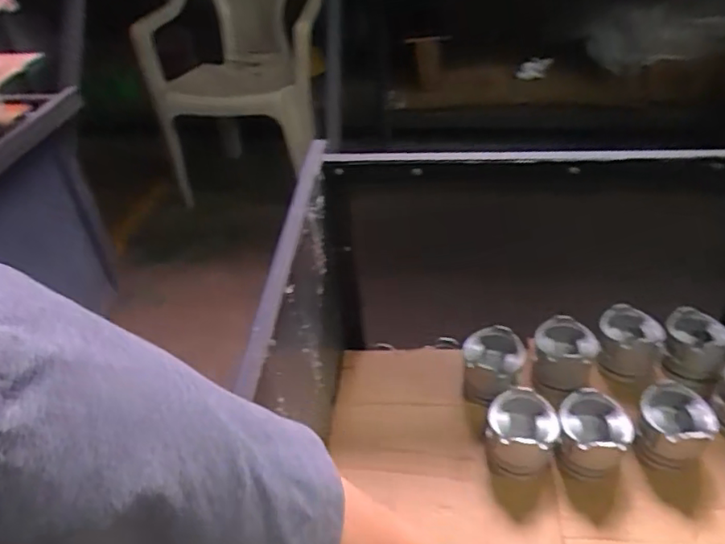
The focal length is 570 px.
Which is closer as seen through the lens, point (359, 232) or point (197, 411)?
point (197, 411)

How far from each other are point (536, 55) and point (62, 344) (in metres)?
2.315

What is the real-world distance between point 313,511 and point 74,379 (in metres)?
0.139

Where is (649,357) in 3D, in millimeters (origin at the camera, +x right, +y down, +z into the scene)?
(452, 134, 884)

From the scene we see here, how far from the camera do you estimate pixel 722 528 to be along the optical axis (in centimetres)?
73.5

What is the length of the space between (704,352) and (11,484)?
95.3 cm

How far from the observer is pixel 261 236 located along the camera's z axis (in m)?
2.129

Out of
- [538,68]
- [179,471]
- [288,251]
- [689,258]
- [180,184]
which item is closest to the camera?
[179,471]

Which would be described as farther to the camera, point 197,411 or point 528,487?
point 528,487

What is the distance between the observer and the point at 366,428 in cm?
90.0

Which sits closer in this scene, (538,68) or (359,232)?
(359,232)

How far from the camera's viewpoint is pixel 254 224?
212.6 cm

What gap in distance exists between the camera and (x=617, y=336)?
93.3 centimetres

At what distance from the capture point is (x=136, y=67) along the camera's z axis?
5.426ft

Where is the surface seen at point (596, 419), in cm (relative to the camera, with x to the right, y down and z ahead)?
(34.7, 21.8, 83.6)

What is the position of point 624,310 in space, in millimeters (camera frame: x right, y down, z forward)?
(437, 63, 939)

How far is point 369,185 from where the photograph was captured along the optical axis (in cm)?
83.9

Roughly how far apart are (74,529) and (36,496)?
0.058 feet

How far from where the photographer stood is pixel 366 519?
31.4 cm

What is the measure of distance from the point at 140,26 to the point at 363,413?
1.233m

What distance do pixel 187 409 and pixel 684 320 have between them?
93.6cm

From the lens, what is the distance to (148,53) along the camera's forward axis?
64.38 inches

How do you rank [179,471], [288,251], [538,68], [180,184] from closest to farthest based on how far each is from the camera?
1. [179,471]
2. [288,251]
3. [180,184]
4. [538,68]
